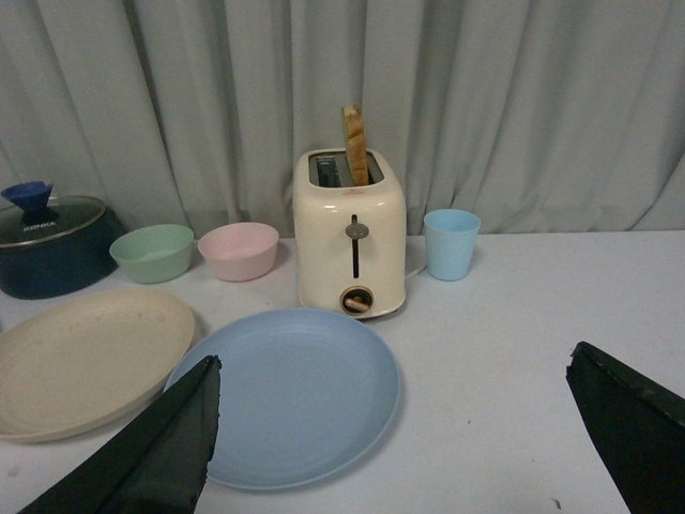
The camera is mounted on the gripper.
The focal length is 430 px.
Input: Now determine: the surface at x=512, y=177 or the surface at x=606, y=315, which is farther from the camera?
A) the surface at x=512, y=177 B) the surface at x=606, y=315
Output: A
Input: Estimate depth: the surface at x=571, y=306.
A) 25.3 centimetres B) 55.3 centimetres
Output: B
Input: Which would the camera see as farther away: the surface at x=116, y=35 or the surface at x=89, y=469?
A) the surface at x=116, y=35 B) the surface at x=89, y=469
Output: A
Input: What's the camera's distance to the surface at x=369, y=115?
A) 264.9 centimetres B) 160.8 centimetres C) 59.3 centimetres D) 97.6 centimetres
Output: C
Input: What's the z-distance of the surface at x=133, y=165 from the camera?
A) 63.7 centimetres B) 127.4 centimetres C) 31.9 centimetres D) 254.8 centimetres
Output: A
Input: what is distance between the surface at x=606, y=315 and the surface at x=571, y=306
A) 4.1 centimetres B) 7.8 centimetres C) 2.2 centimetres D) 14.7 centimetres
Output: A
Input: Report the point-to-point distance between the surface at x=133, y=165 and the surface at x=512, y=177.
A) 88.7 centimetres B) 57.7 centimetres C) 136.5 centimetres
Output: B
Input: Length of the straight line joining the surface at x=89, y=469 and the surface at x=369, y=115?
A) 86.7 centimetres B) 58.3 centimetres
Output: B
